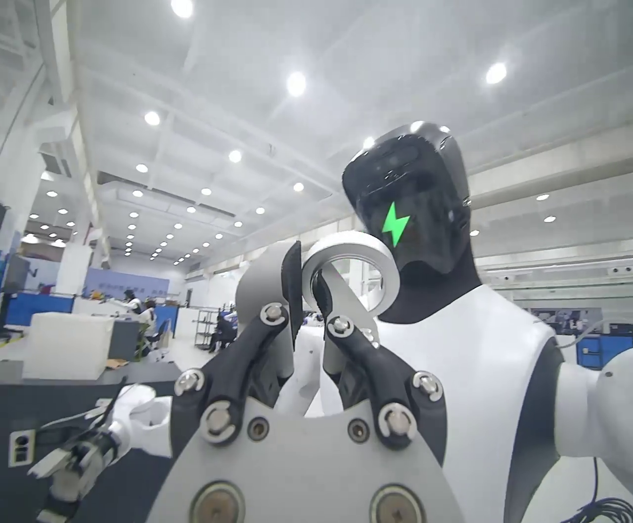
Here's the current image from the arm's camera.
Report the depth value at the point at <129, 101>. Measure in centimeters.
about 399.2 centimeters
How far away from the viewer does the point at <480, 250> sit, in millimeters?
about 6021 millimeters
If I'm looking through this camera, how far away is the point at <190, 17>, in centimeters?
about 287.3 centimeters
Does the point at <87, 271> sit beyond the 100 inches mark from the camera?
yes
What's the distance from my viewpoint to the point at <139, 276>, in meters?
about 6.716 meters
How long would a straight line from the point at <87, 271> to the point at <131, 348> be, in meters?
about 4.718 meters
